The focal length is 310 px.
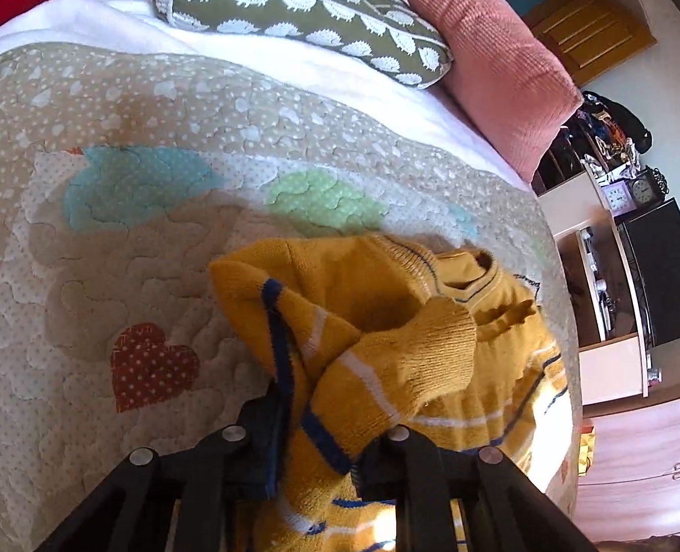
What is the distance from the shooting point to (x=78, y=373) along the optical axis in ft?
0.316

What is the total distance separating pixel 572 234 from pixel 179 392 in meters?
1.822

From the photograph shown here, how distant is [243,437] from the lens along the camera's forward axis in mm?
73

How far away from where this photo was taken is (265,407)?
3.58 inches

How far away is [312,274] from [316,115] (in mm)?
153

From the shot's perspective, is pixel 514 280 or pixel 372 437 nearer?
pixel 372 437

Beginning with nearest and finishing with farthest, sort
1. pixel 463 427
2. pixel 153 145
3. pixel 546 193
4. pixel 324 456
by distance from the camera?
pixel 324 456
pixel 153 145
pixel 463 427
pixel 546 193

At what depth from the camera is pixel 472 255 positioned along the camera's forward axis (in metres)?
0.251

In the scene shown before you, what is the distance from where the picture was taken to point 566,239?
1.376 m

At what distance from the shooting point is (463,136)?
433mm

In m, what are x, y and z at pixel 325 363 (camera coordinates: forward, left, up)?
(0.106, 0.005, -0.031)

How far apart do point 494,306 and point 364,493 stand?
235mm

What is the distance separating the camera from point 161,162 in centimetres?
14.9

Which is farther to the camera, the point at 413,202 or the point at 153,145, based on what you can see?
the point at 413,202

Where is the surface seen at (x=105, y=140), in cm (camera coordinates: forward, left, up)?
(12.9, 13.5, 8.4)

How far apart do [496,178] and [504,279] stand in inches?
10.09

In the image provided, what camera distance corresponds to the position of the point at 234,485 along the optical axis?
61 millimetres
